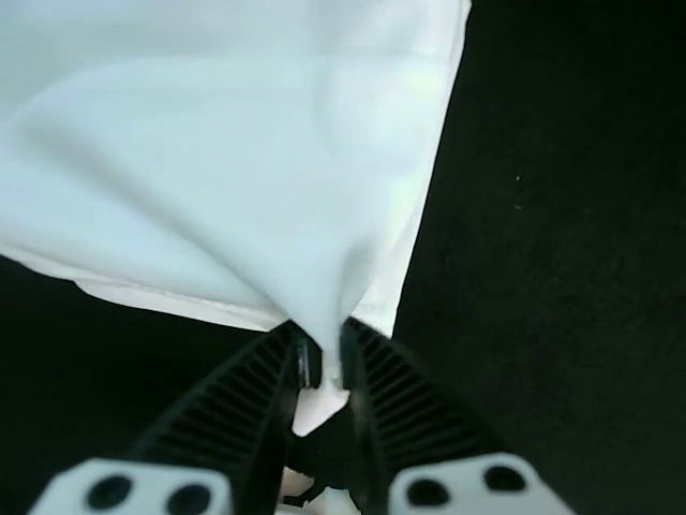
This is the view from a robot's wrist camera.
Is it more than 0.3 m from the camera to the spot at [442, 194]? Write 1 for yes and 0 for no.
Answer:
0
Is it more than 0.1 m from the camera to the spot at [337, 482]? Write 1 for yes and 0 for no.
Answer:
1
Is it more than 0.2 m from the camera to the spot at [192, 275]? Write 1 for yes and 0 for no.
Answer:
0
